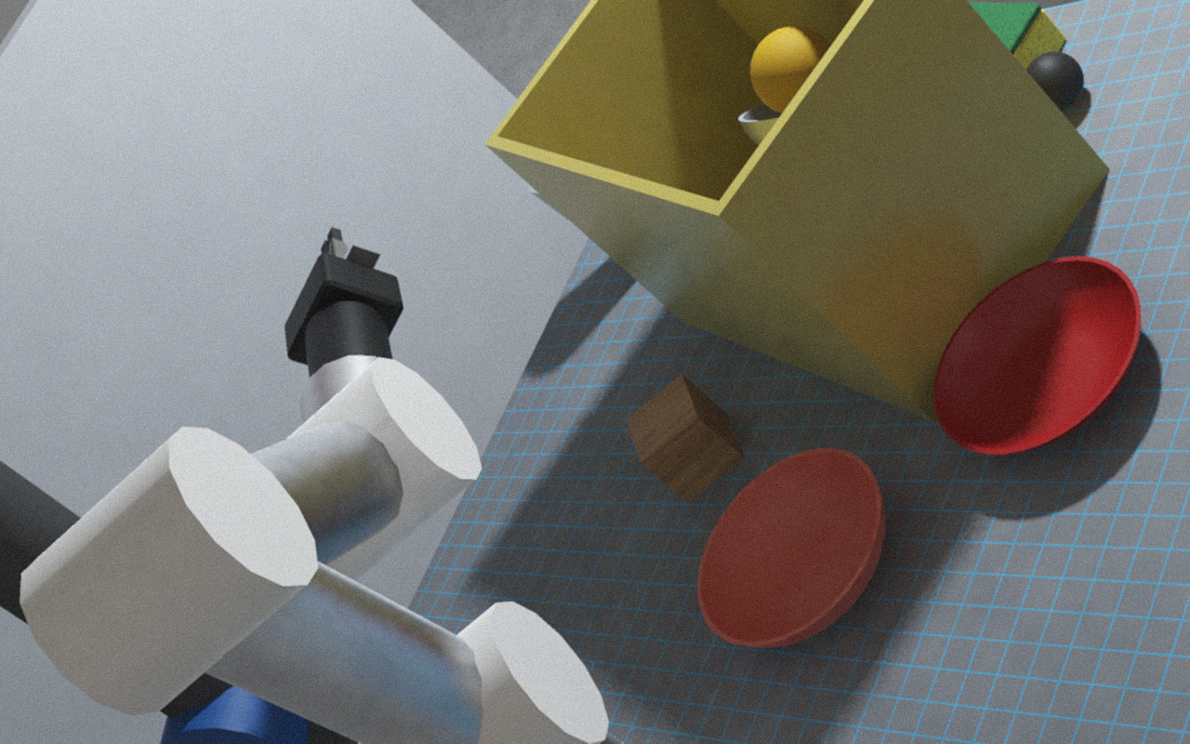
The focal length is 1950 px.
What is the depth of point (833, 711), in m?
1.14
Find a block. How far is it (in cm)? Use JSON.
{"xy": [684, 438], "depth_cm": 131.4}
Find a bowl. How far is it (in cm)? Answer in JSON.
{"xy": [792, 550], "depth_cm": 124.1}
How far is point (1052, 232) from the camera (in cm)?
123.8
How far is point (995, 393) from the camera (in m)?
1.20
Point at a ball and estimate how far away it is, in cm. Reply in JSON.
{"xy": [786, 64], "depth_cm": 124.0}
